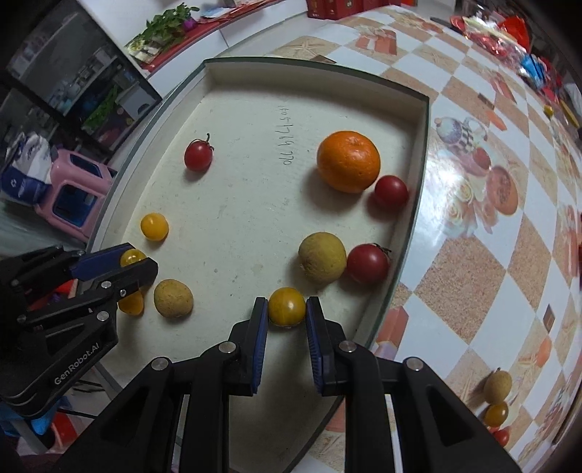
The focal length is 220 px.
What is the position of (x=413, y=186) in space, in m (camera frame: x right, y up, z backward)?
(0.076, 0.037, -0.113)

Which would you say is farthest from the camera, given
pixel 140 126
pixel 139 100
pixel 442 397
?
pixel 140 126

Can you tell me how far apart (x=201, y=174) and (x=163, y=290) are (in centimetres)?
9.2

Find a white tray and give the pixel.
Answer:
[418,120]

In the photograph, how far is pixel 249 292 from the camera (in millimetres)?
135

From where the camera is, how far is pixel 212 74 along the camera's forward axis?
169 mm

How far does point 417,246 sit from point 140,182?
225 millimetres

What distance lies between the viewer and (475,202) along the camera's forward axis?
124mm

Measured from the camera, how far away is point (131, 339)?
0.144 metres

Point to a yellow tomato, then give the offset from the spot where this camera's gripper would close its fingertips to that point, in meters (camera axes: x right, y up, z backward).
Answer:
(286, 306), offset (0.000, 0.006, 0.017)

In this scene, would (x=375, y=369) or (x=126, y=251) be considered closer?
(x=375, y=369)

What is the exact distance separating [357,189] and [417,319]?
8.9 centimetres

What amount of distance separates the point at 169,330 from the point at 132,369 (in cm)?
6.6

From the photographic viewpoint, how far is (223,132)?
0.538ft

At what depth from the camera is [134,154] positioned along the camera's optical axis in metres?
0.145

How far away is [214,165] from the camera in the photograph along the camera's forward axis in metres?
0.158

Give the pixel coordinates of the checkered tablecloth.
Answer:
[473, 255]

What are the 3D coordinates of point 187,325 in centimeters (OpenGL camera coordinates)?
(-6.7, -5.4, -13.7)

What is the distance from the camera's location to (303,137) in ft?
0.494

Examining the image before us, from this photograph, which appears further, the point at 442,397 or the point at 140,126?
the point at 140,126
